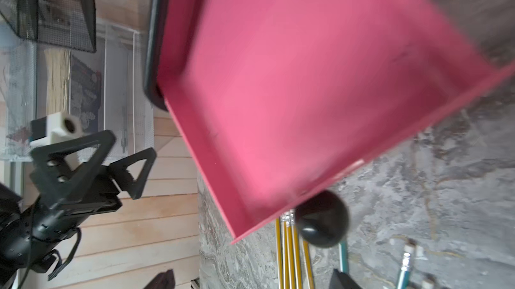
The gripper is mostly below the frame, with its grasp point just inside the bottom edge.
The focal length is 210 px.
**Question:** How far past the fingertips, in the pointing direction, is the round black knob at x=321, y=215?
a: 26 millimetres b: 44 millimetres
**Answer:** a

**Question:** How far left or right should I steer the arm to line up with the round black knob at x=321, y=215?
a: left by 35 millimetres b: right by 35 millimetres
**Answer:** b

